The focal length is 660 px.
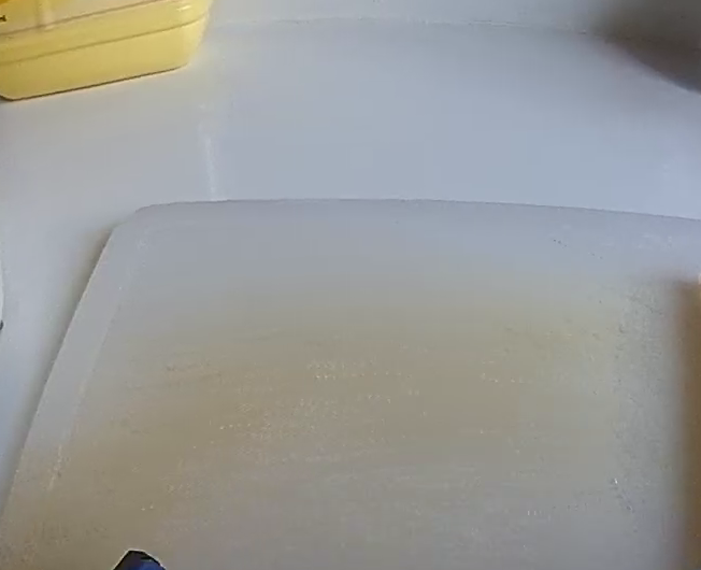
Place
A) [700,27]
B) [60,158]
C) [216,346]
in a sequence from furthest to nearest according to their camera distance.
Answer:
[700,27], [60,158], [216,346]

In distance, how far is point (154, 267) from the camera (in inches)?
8.14

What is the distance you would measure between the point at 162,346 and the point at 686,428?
145 mm

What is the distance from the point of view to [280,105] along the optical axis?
0.30m

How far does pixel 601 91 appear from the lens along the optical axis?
309mm

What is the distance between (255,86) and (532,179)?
0.473 ft

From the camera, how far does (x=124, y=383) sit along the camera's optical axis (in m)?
0.17

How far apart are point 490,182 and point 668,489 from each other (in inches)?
5.53

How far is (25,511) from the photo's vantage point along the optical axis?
146 millimetres

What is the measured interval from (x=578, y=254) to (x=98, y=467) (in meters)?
0.16

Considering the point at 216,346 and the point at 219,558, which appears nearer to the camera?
the point at 219,558

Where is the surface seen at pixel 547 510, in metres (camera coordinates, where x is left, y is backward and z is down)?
(-0.045, -0.140, 0.051)

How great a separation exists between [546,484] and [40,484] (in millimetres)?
127

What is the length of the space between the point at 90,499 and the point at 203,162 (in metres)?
0.15

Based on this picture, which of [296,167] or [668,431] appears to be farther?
[296,167]

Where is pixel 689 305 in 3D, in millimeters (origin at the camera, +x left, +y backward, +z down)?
(-104, -185, 4)

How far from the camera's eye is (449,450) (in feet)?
0.50

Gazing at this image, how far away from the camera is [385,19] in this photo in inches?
14.66

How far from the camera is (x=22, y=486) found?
0.15 meters

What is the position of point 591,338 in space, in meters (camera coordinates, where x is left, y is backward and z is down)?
(-0.068, -0.177, 0.014)

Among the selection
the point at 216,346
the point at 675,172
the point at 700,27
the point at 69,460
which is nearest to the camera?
the point at 69,460

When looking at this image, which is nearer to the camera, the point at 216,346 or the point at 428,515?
the point at 428,515

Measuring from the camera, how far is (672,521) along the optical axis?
0.442ft
